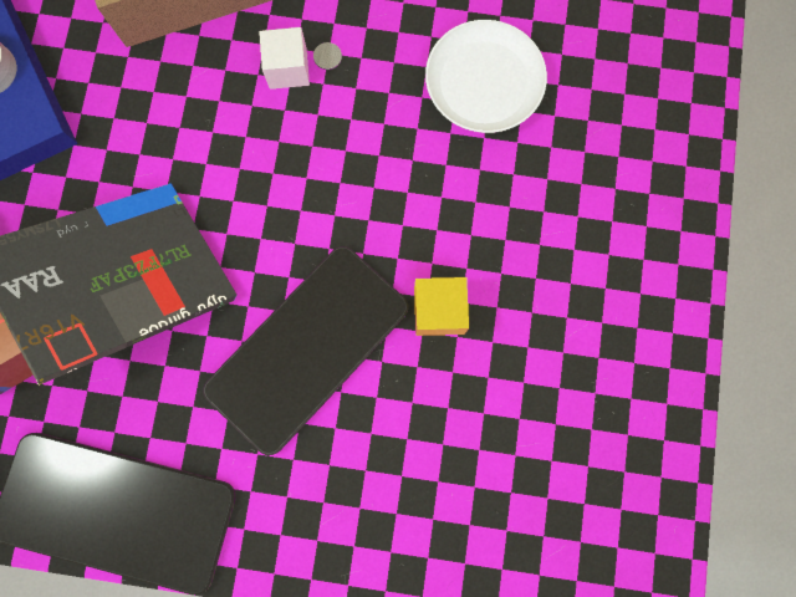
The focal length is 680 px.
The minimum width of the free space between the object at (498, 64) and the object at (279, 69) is 91 mm.
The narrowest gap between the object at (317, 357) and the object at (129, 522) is 31 mm.
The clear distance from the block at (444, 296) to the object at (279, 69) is 181 mm.
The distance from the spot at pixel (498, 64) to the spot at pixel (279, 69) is 170 mm.
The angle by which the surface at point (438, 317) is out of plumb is 90°.
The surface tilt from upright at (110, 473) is 90°.
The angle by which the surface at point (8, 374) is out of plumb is 0°.
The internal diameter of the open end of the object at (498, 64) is 90 mm.
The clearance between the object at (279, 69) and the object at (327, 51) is 5 mm.
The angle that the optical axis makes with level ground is 80°.
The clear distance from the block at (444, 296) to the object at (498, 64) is 117 mm.
